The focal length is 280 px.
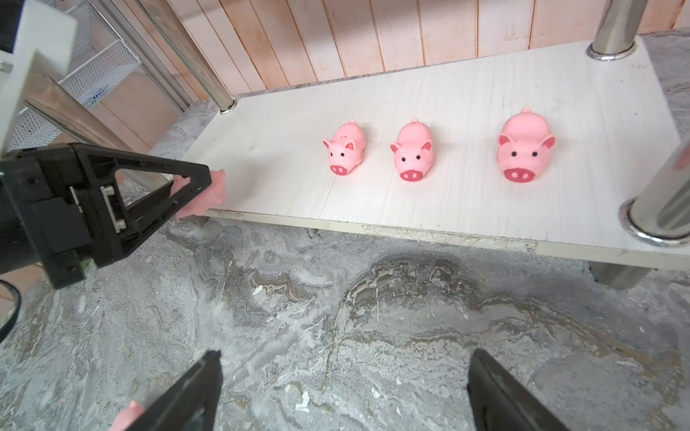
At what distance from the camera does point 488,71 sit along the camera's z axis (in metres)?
0.273

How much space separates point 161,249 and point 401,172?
39.2 centimetres

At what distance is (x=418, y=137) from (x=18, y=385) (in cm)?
58.3

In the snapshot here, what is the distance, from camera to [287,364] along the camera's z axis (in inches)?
10.13

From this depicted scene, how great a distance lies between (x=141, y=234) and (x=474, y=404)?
20.2cm

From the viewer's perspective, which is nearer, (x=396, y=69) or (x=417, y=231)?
(x=417, y=231)

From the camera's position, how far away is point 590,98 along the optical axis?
21.2 cm

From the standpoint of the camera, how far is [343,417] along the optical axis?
8.59 inches

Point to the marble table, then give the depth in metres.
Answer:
(354,306), 0.264 metres

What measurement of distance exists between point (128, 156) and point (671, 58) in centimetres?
49.4

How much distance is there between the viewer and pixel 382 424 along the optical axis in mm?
207

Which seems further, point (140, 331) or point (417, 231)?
point (140, 331)

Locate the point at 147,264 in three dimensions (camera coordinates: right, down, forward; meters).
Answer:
(-0.294, 0.068, 0.421)

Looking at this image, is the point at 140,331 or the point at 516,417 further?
the point at 140,331

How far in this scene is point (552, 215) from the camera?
0.580 ft

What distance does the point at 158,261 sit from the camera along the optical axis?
41.4 cm

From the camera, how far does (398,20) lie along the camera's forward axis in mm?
420

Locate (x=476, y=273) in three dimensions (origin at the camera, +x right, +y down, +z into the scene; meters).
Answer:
(0.113, 0.046, 0.239)
